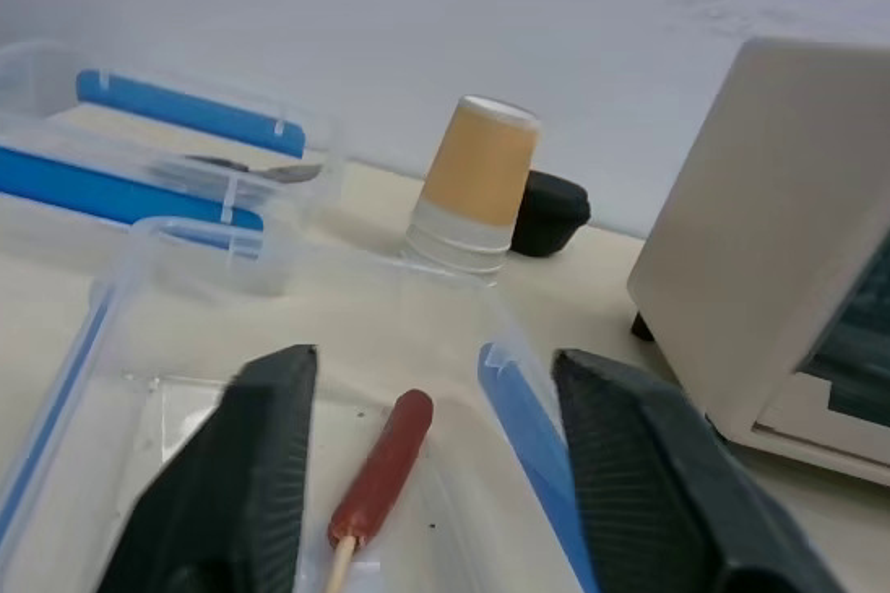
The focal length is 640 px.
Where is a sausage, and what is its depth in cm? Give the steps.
Position in the image: (377, 486)
Edge pixels: (366, 462), (404, 484)
Apparent span = sqrt((404 - 366)**2 + (484 - 462)**2) = 44 px
True span ~ 1.5 cm
Distance from the camera = focal length * true span / apparent span = 640 * 1.5 / 44 = 21.8 cm
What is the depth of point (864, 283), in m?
0.251
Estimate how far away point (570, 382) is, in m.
0.096
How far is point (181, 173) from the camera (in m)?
0.304
